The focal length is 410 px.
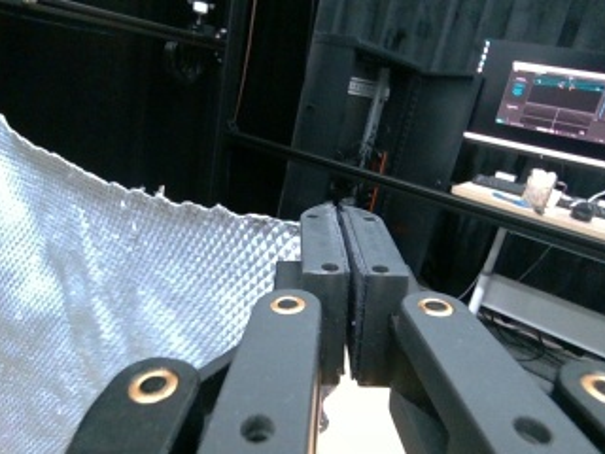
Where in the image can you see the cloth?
[93,284]

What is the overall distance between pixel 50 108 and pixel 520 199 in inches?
55.70

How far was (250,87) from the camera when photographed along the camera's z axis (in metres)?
1.574

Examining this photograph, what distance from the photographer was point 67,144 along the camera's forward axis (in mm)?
1261

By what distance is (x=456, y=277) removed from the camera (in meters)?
2.036

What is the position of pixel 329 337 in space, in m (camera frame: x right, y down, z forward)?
(0.005, 0.022, 0.082)

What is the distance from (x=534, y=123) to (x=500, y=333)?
39.35 inches

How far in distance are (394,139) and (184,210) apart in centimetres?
203.7

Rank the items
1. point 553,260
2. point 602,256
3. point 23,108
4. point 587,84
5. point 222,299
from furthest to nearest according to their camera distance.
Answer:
point 553,260 > point 587,84 > point 23,108 > point 602,256 > point 222,299

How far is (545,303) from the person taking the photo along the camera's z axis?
1.548 meters

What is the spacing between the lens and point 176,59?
141.1cm

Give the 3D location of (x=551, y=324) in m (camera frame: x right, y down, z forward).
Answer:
(0.946, 0.370, 1.550)

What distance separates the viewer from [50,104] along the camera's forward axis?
1177mm

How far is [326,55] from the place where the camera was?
156.0 centimetres

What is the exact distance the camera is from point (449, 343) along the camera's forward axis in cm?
6.2

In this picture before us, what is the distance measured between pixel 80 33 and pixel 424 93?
1343 millimetres

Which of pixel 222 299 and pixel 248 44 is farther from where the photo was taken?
pixel 248 44

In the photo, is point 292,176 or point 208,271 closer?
point 208,271
